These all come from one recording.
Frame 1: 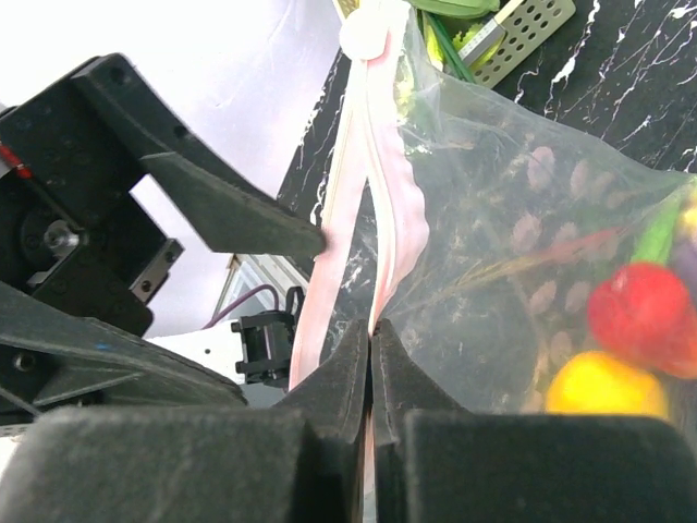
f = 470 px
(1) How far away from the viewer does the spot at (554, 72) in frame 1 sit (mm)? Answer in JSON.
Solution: {"result_mm": 462}
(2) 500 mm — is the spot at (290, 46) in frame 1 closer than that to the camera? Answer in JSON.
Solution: {"result": false}
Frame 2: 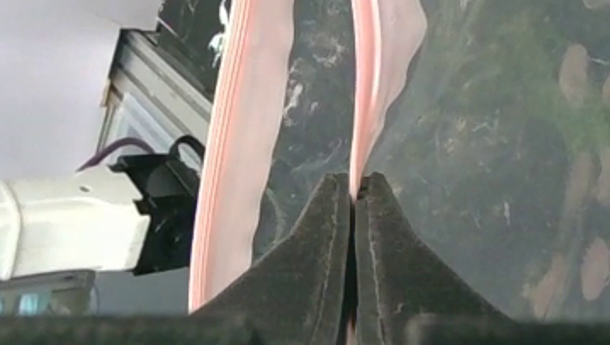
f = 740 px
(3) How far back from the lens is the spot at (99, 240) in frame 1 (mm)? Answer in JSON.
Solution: {"result_mm": 213}
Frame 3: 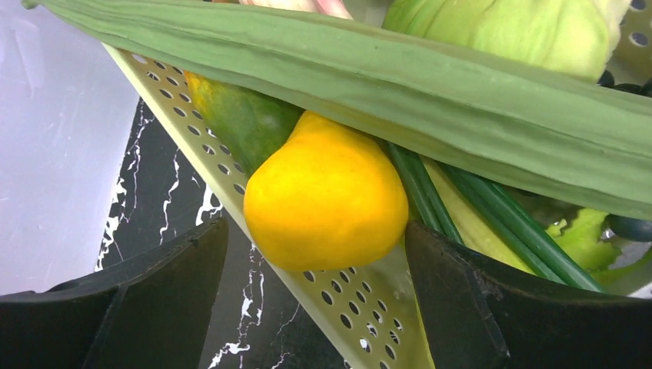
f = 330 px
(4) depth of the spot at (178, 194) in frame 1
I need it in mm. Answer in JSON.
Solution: {"result_mm": 223}
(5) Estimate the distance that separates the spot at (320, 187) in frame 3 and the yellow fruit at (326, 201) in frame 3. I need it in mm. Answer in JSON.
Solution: {"result_mm": 6}
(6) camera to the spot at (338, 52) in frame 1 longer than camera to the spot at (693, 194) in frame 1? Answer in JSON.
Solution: {"result": true}
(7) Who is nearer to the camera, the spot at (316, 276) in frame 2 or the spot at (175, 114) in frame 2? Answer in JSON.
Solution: {"result": "spot at (316, 276) in frame 2"}
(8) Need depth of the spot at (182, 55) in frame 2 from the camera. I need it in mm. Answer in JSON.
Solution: {"result_mm": 773}
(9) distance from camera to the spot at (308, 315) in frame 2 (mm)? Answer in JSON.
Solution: {"result_mm": 80}
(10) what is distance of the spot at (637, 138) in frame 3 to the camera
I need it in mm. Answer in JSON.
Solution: {"result_mm": 92}
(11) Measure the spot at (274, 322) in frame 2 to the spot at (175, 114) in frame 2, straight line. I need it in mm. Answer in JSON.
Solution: {"result_mm": 711}
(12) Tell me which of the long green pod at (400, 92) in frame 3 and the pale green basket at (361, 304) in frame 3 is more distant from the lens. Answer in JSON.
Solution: {"result": "pale green basket"}
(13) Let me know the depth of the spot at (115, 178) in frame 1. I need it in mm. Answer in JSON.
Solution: {"result_mm": 211}
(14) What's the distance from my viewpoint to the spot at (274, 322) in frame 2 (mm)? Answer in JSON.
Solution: {"result_mm": 79}
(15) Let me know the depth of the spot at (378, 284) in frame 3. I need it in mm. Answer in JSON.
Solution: {"result_mm": 224}
